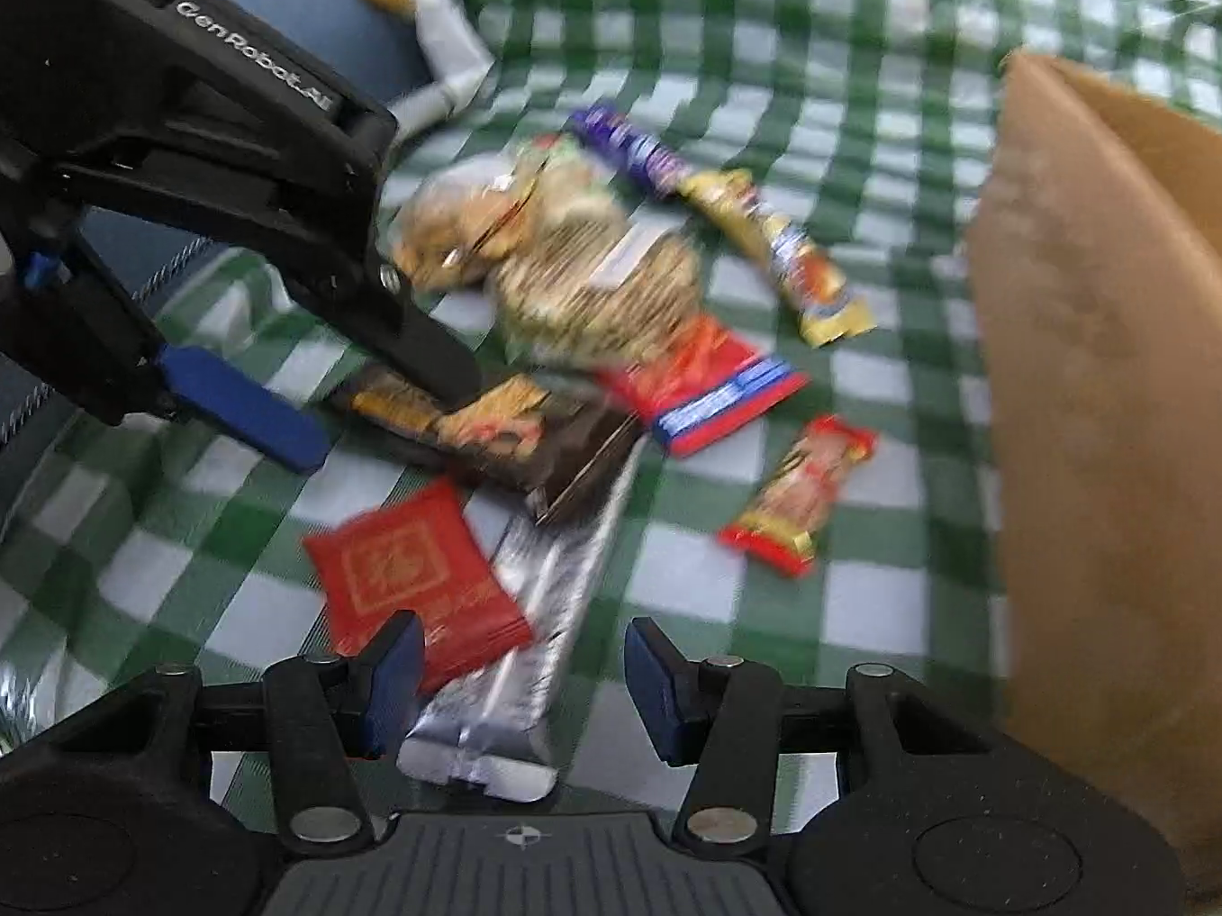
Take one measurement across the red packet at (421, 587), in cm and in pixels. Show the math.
Actual size ≈ 5.2 cm
Edge pixels: (331, 632), (484, 557)
Apparent size = √((484 - 331)² + (632 - 557)²) = 170 px
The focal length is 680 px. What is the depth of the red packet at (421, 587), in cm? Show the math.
Depth = focal length × actual size / apparent size = 680 × 5.2 / 170 = 20.8 cm
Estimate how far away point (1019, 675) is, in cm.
15.5
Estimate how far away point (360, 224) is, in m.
0.109
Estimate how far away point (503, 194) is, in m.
0.288
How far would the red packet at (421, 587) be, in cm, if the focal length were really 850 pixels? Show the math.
Depth = focal length × actual size / apparent size = 850 × 5.2 / 170 = 26.0 cm
